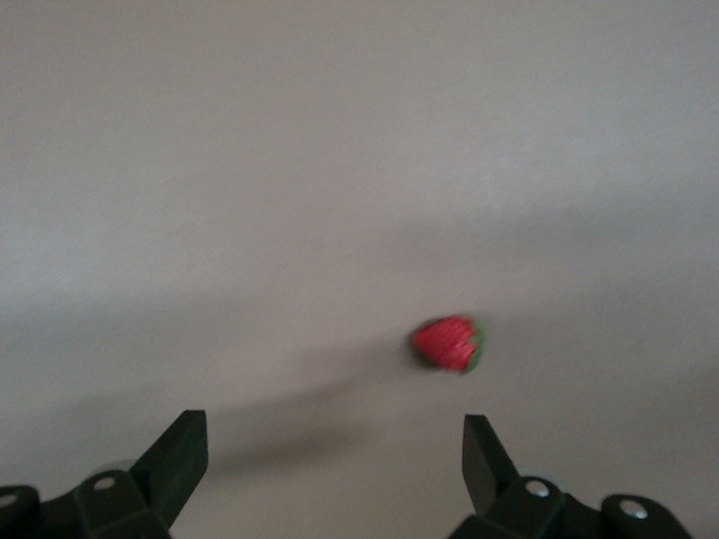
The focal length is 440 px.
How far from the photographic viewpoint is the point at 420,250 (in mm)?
244

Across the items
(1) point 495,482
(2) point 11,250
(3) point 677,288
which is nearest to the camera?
(1) point 495,482

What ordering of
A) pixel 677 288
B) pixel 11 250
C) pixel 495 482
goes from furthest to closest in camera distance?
pixel 677 288 > pixel 11 250 > pixel 495 482

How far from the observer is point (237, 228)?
0.766 ft

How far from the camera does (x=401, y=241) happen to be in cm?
24.3

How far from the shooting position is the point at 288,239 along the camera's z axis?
0.776ft

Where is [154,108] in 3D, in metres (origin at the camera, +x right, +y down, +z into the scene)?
(-0.109, -0.087, 0.225)

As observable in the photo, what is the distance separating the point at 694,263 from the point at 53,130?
14.46 inches

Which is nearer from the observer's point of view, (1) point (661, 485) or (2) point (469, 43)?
(2) point (469, 43)

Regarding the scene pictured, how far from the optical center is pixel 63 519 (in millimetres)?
99

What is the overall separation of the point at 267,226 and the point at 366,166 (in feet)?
0.206

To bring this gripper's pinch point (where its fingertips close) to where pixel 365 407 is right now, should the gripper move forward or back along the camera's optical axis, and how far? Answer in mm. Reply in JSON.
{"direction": "forward", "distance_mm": 83}

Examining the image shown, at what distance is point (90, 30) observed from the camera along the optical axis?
0.721 ft

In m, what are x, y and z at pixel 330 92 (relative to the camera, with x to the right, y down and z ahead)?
(-0.017, -0.098, 0.233)

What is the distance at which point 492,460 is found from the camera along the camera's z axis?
0.120 metres

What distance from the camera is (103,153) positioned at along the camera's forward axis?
22.5 centimetres

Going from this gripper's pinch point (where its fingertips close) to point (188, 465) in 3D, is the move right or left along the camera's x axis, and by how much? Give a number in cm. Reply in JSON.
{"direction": "left", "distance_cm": 4.4}

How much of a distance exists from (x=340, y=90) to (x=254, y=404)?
0.586 feet

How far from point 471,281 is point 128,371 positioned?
0.640 ft

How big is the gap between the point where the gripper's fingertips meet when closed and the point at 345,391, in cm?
8.2

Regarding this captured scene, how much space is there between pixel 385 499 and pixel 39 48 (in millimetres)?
304

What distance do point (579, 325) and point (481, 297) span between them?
0.206 feet

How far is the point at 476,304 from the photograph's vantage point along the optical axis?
0.819ft

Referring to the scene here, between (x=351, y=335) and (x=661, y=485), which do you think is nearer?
(x=351, y=335)

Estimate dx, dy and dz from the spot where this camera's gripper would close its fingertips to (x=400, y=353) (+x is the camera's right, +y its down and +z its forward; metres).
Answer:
(0.032, -0.018, 0.083)

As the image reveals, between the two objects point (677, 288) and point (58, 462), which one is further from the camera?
point (677, 288)

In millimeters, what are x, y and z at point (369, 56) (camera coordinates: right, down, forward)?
(3, -118, 234)
